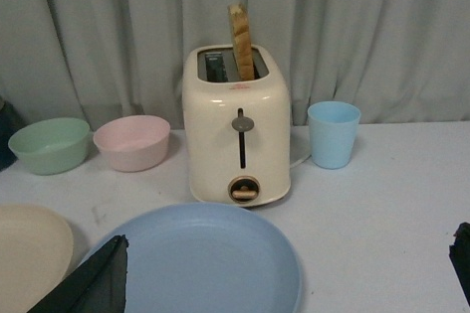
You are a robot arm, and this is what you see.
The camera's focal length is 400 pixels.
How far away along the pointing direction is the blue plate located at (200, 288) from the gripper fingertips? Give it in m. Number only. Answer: 0.201
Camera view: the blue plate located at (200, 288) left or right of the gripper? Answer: left
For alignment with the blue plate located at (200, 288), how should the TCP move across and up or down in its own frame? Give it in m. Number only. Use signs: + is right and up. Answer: [-0.050, -0.255]
